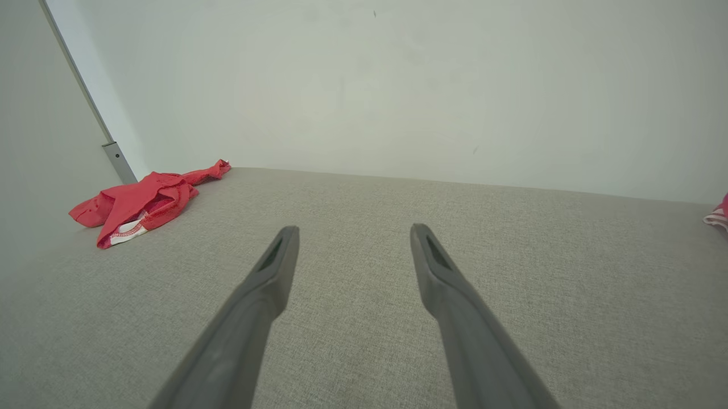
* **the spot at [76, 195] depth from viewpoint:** 0.855 metres
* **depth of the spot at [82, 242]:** 0.390 metres
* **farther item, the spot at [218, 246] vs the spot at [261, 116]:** the spot at [261, 116]
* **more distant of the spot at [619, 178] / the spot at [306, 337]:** the spot at [619, 178]
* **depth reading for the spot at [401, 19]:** 0.471 metres
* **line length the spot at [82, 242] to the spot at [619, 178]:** 0.841 metres
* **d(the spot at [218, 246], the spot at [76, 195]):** 0.940 metres
